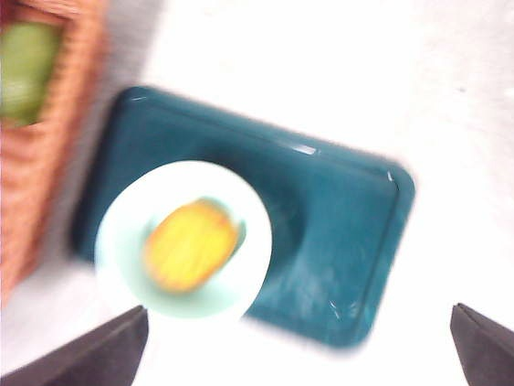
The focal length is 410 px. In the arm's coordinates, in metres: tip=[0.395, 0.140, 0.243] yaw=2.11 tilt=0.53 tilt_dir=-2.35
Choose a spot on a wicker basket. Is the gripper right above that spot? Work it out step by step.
Wicker basket: at (23, 203)
Where the gripper would land: (335, 292)
Gap right in the image ≈ -0.219 m
Gap up in the image ≈ 0.061 m
Image right, in the arm's axes = (cos(yaw), sin(yaw)) = (cos(2.11), sin(2.11)) = (-0.513, 0.858)
Image up, in the arm's axes = (-sin(yaw), cos(yaw)) = (-0.858, -0.513)
Move = gap right · image right + gap up · image up = -0.219 · (-0.513, 0.858) + 0.061 · (-0.858, -0.513) = (0.060, -0.219) m
Target = tip + move = (0.395, 0.140) + (0.060, -0.219) = (0.455, -0.079) m
Distance to move = √(0.060² + (-0.219)²) = 0.227 m
Lined up (within 0.02 m)? 0.227 ≥ 0.02, so no
